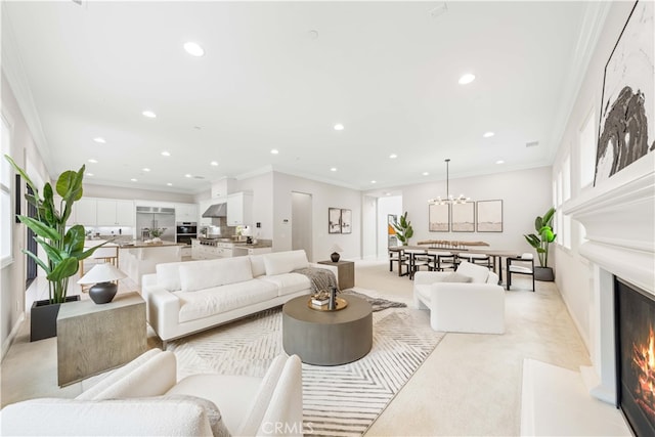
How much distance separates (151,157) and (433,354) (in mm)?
6779

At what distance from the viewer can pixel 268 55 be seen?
94.7 inches

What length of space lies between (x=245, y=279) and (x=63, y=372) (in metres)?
1.93

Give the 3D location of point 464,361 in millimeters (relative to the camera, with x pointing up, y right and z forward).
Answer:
(-1360, 1297, 2377)

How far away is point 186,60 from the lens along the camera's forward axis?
2473 millimetres

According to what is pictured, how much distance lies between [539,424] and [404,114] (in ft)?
11.4

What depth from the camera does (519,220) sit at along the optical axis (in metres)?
6.51

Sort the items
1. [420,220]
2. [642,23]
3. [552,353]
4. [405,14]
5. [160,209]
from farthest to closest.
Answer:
1. [160,209]
2. [420,220]
3. [552,353]
4. [405,14]
5. [642,23]

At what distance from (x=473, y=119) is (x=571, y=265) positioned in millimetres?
2517

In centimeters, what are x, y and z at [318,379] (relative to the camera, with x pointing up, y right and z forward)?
(-137, -7, 214)

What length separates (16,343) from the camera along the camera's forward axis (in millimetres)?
2756

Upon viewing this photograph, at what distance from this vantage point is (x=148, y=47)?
89.7 inches

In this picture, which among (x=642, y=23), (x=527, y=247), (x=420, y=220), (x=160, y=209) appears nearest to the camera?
(x=642, y=23)

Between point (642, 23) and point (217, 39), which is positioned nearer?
point (642, 23)

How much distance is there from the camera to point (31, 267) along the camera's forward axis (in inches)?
238

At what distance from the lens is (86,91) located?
303 centimetres

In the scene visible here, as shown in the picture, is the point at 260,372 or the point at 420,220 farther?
the point at 420,220

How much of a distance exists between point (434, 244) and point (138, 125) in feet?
22.5

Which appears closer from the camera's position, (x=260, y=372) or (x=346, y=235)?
(x=260, y=372)

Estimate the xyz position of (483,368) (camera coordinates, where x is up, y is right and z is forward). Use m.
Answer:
(-1.36, 1.41, 2.26)

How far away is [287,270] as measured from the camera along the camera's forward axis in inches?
170

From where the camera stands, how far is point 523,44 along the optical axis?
226 centimetres

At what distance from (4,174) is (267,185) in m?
4.55
